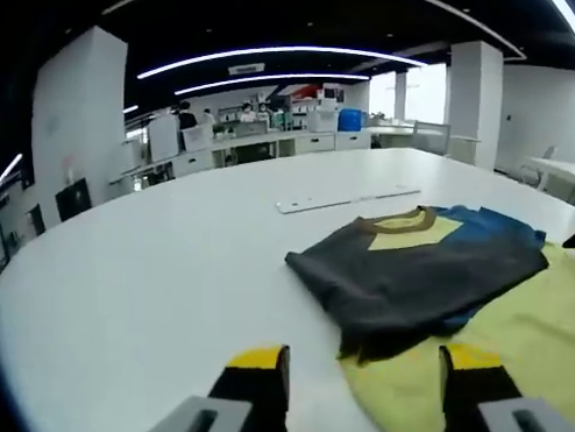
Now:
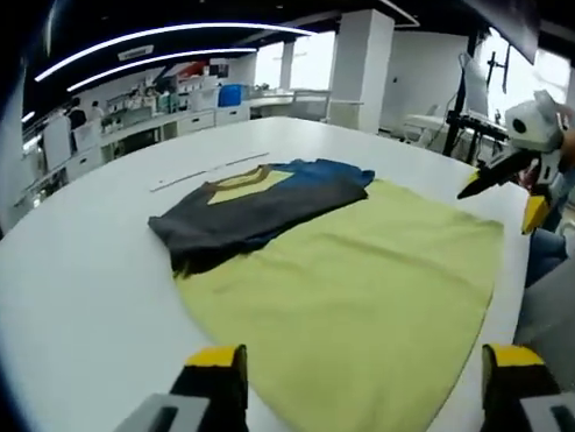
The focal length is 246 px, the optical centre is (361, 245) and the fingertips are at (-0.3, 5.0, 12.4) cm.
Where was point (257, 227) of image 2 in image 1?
[452, 300]
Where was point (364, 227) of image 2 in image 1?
[558, 307]
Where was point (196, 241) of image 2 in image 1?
[379, 315]
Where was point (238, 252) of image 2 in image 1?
[431, 333]
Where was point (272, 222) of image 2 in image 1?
[469, 295]
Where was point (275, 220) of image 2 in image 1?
[471, 291]
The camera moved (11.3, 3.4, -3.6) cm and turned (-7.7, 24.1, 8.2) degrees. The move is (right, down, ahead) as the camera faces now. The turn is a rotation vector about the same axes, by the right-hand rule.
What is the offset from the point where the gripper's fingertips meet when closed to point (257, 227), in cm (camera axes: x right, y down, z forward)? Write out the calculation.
In image 1: (452, 300)
Lens distortion: too large to triangulate
Depth by eye ≈ 26.7 cm
Right of the camera ≈ -12.0 cm
Down from the camera ≈ -2.1 cm
Offset = (right, down, depth) - fingertips = (-12.0, -2.1, 26.7) - (-0.3, 5.0, 12.4) = (-11.7, -7.1, 14.3) cm
Between the fingers? no
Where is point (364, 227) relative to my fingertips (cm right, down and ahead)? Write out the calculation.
In image 1: (558, 307)
Lens distortion: too large to triangulate
Depth by eye ≈ 30.6 cm
Right of the camera = (x - centre x) · depth / focal length = (364 - 361) · 30.6 / 246 = 0.4 cm
Down from the camera = (y - centre y) · depth / focal length = (227 - 245) · 30.6 / 246 = -2.2 cm
Offset = (right, down, depth) - fingertips = (0.4, -2.2, 30.6) - (-0.3, 5.0, 12.4) = (0.7, -7.2, 18.2) cm
Between the fingers? no
